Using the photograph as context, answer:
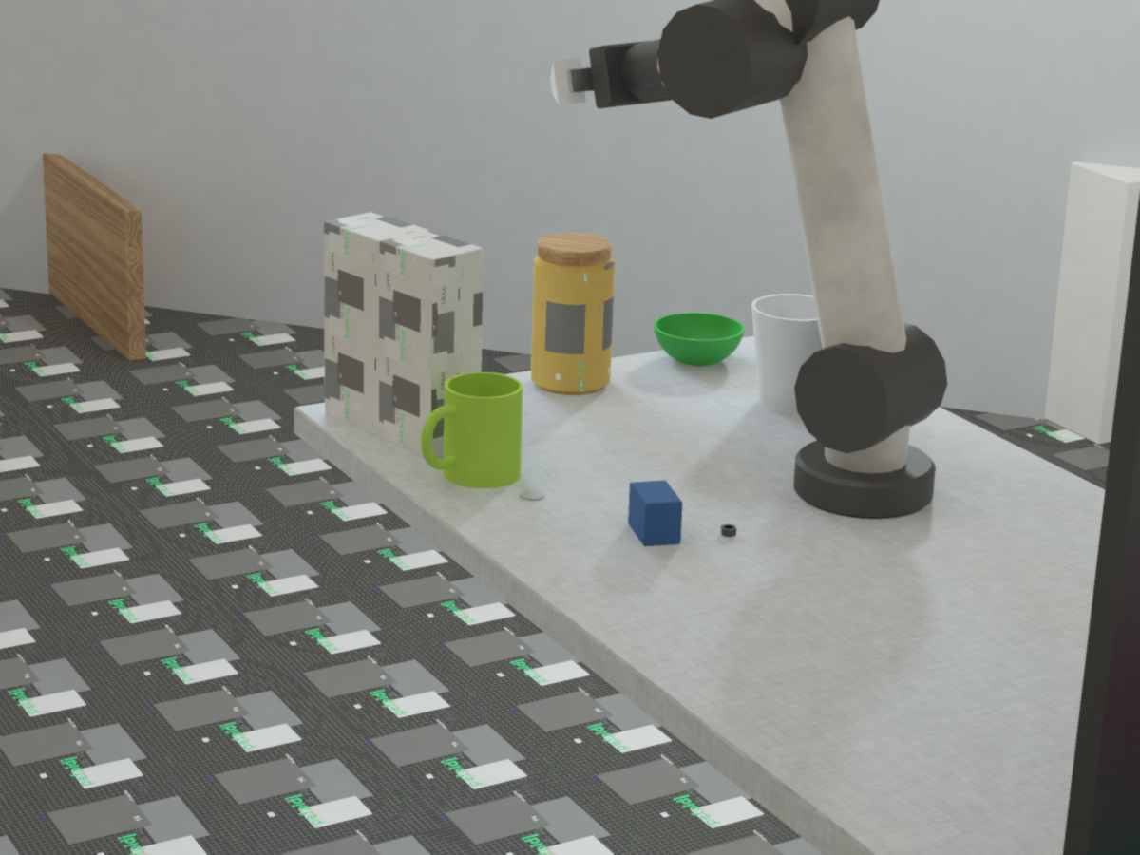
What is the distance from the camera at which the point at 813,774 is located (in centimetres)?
169.6

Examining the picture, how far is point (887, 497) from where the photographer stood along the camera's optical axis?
7.003ft

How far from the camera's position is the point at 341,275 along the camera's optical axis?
2.287m

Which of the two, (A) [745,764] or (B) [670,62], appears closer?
(A) [745,764]

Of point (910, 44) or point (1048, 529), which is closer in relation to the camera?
point (1048, 529)

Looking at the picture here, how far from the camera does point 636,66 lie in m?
2.161

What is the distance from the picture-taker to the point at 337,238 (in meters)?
2.278

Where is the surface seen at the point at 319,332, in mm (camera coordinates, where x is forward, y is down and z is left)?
(5465, -215, 569)

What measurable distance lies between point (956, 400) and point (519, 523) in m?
3.126

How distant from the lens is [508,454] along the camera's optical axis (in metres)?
2.184

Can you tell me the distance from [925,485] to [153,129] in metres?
3.610

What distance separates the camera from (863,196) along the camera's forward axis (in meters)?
2.100

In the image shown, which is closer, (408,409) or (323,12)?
(408,409)

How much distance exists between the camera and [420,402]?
7.349 ft

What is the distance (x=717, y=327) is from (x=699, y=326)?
0.78 inches

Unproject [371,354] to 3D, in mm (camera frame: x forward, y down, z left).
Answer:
(2279, -69, 188)

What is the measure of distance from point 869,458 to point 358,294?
0.507 metres
